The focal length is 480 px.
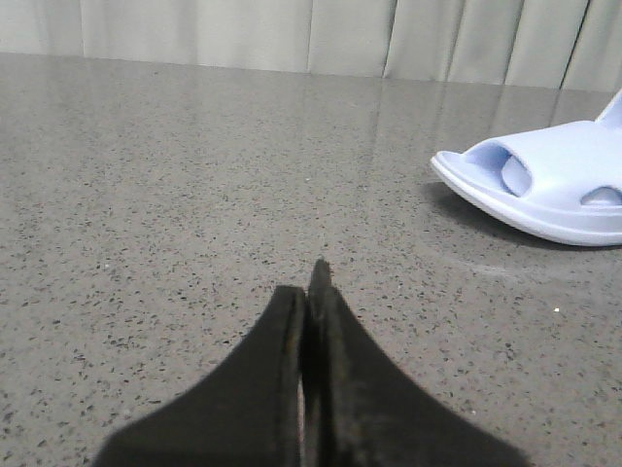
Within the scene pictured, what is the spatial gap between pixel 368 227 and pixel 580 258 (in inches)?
5.15

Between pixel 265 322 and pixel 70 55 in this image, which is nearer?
pixel 265 322

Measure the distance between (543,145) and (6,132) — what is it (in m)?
0.429

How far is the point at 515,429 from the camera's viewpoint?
18.1cm

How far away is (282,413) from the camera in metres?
0.066

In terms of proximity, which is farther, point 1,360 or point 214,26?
point 214,26

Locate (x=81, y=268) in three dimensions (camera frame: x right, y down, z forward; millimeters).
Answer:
(-120, 29, 249)

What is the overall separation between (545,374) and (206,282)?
0.536 ft

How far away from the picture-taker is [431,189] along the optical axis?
1.221ft

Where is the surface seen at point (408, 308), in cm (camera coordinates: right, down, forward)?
(4.9, 4.9, 23.9)

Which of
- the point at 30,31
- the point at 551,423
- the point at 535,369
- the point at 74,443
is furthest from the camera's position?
the point at 30,31

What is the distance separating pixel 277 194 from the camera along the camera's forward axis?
0.345m

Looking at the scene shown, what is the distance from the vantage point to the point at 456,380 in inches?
7.86

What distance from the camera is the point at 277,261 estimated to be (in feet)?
0.879

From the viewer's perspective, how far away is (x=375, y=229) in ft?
1.015

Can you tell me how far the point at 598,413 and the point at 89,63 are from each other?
2.283 feet

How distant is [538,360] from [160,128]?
36.7cm

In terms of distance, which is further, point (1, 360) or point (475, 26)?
point (475, 26)

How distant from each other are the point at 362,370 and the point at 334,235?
21.8 centimetres

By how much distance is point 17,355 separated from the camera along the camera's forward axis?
0.634 ft

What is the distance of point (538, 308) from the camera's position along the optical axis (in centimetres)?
24.7

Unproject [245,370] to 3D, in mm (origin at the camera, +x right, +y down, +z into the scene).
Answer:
(-11, 26, 77)

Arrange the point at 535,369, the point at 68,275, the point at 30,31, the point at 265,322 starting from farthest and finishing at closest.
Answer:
the point at 30,31
the point at 68,275
the point at 535,369
the point at 265,322
